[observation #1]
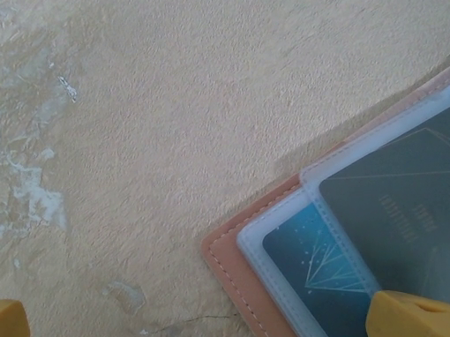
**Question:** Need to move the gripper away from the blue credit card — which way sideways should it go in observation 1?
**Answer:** Left.

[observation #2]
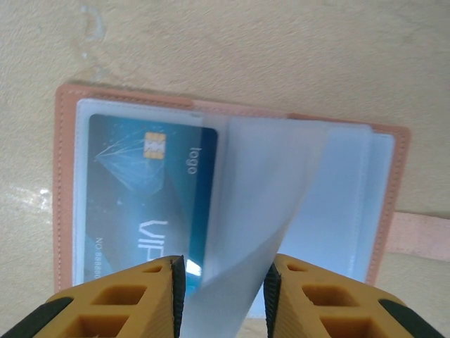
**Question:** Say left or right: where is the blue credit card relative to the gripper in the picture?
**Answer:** Left.

